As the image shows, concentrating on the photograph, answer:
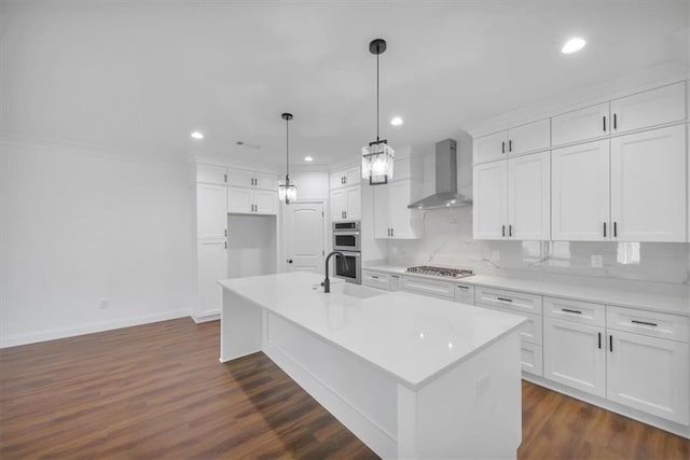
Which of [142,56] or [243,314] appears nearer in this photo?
[142,56]

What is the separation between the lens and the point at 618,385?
2031 millimetres

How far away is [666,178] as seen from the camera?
1.98 meters

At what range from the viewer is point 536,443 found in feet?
5.94

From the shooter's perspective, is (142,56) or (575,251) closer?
(142,56)

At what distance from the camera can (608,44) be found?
1.71 metres

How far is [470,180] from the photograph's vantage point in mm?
3486

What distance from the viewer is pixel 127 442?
6.08ft

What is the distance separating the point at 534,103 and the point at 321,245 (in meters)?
3.40

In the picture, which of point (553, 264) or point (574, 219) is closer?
point (574, 219)

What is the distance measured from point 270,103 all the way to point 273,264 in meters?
3.32

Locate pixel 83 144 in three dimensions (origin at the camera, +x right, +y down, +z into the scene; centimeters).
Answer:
(-335, -109, 362)

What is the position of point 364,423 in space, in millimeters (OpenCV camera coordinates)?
(129, 1252, 1818)

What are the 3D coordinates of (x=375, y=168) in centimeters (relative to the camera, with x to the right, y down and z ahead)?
(19, -38, 175)

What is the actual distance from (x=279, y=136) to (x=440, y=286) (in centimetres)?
254

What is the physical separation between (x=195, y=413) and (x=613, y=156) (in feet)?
12.4

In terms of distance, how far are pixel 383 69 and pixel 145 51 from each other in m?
1.55

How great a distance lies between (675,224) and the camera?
1.94m

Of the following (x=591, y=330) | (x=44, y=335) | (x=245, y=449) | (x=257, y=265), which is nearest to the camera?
(x=245, y=449)

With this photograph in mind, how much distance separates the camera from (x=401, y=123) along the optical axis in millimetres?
2965

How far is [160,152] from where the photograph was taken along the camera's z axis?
3.96m

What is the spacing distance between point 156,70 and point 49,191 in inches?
114

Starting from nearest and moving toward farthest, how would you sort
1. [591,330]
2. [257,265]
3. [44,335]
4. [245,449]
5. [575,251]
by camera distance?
1. [245,449]
2. [591,330]
3. [575,251]
4. [44,335]
5. [257,265]
